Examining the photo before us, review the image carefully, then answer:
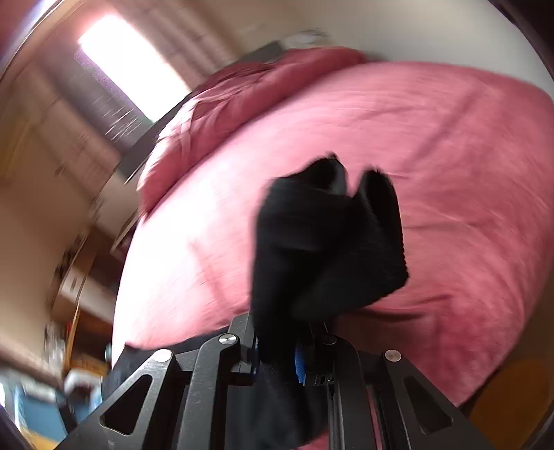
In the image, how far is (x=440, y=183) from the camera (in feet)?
0.756

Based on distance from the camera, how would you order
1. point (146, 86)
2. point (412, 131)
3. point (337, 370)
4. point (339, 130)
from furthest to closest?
point (146, 86) → point (339, 130) → point (412, 131) → point (337, 370)

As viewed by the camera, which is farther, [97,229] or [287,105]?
[97,229]

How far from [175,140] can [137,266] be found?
2.418 ft

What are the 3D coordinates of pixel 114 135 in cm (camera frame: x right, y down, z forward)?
(-147.5, -97.6, 136.6)

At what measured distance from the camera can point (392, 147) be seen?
0.314 m

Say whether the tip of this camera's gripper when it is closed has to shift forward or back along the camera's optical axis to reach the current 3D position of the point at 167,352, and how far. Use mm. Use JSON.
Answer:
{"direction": "back", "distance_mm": 62}

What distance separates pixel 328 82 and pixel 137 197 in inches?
73.04

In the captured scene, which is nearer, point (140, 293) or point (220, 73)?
point (140, 293)

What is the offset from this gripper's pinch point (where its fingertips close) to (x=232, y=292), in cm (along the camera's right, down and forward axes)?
(-6.5, 4.1, 18.6)

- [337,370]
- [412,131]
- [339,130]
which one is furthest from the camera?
[339,130]

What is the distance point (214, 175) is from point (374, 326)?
0.651m

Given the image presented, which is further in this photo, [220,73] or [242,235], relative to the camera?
[220,73]

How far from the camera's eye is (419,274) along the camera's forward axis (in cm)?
18.8

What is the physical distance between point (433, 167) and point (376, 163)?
0.100 m

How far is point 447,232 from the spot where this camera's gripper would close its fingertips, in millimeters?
224

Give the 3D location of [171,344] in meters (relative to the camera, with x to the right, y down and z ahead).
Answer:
(-0.178, 0.177, 0.306)

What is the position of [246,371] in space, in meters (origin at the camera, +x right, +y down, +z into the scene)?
(-0.010, 0.049, 0.069)

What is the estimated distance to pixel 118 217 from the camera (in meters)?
1.730

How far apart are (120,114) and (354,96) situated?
193.1 centimetres

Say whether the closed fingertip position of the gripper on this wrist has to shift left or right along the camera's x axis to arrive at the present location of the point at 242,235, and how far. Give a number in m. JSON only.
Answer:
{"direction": "left", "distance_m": 0.059}

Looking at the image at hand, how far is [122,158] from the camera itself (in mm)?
1466

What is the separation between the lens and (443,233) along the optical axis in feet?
0.649

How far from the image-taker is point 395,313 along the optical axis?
17.8 cm

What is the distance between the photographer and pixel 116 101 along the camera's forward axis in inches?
46.67

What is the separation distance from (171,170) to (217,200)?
697mm

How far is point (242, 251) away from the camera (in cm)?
35.7
